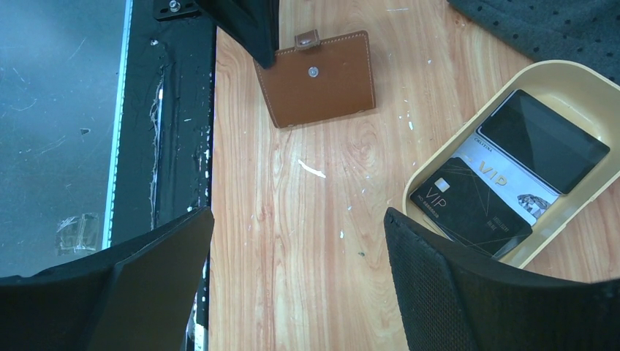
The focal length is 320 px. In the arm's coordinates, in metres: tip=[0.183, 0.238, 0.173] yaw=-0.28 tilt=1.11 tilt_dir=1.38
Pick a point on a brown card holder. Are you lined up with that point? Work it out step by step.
Brown card holder: pixel (317, 84)
Going straight down, the gripper lands at: (330, 232)
Error right in the picture ≈ -0.005 m
Error up in the picture ≈ 0.131 m
Picture right, in the arm's axes = (cos(yaw), sin(yaw)) = (cos(-0.28), sin(-0.28)) = (0.961, -0.276)
Picture up, in the arm's axes = (-sin(yaw), cos(yaw)) = (0.276, 0.961)
Move = error right · picture right + error up · picture up = -0.005 · (0.961, -0.276) + 0.131 · (0.276, 0.961) = (0.031, 0.127) m
Goal = tip + move = (0.183, 0.238) + (0.031, 0.127) = (0.214, 0.365) m
Distance to move = √(0.031² + 0.127²) = 0.131 m
Lined up (within 0.02 m)? 0.131 ≥ 0.02, so no
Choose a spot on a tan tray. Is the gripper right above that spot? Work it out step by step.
Tan tray: pixel (562, 83)
Going straight down, the gripper lands at: (330, 232)
Error right in the picture ≈ 0.203 m
Error up in the picture ≈ 0.121 m
Picture right, in the arm's axes = (cos(yaw), sin(yaw)) = (cos(-0.28), sin(-0.28)) = (0.961, -0.276)
Picture up, in the arm's axes = (-sin(yaw), cos(yaw)) = (0.276, 0.961)
Move = error right · picture right + error up · picture up = 0.203 · (0.961, -0.276) + 0.121 · (0.276, 0.961) = (0.228, 0.060) m
Goal = tip + move = (0.183, 0.238) + (0.228, 0.060) = (0.411, 0.298) m
Distance to move = √(0.228² + 0.060²) = 0.236 m
Lined up (within 0.02 m)? 0.236 ≥ 0.02, so no
